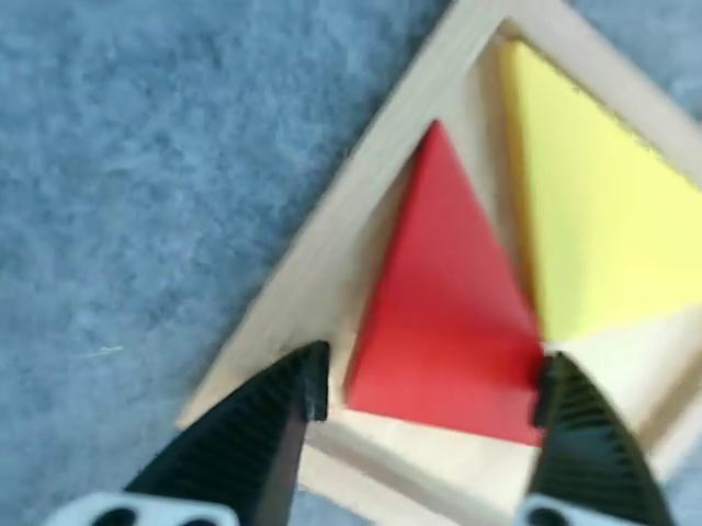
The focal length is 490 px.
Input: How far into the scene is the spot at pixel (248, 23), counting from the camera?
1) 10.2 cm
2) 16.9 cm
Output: 1
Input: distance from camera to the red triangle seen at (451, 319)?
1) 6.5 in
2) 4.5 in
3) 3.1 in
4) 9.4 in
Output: 2
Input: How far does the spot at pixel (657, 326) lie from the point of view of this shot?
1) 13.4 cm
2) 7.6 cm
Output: 1
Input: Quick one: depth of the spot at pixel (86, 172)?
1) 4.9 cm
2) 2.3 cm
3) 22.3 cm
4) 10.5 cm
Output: 4
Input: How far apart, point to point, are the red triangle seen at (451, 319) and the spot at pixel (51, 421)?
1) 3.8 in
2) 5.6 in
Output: 1
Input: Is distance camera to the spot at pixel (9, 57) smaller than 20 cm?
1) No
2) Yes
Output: 2
